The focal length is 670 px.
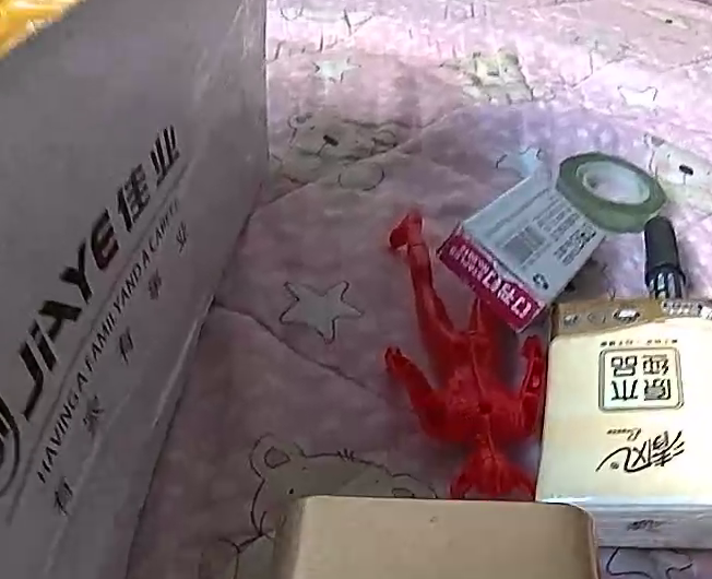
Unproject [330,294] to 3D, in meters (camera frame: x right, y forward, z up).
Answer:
(-0.009, 0.233, -0.002)

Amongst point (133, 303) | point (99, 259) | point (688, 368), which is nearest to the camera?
point (99, 259)

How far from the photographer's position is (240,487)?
0.177 meters

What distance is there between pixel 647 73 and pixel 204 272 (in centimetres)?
33.4

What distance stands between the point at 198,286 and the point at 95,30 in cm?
9.5

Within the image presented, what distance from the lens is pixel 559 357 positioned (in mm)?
189

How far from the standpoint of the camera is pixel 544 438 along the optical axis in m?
0.171

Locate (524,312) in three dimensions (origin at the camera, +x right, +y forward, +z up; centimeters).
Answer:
(5.2, 20.3, -0.6)

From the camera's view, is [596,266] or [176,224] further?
[596,266]

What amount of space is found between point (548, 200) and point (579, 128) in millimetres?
105

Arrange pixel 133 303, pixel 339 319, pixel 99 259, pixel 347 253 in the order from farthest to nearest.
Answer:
pixel 347 253 → pixel 339 319 → pixel 133 303 → pixel 99 259

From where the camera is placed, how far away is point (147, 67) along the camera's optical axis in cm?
13.7

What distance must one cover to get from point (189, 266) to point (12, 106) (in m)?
0.096

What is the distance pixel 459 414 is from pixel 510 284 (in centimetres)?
4.6

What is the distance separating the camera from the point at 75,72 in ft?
0.356

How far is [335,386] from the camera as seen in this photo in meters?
0.204

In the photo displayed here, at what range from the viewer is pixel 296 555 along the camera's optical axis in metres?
0.083

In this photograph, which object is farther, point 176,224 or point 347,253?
point 347,253

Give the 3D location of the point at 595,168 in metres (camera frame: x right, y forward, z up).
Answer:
(0.108, 0.295, 0.060)

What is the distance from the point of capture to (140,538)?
0.536 feet

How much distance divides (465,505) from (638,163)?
0.898 feet

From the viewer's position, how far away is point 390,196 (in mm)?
278

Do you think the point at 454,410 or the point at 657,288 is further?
the point at 657,288
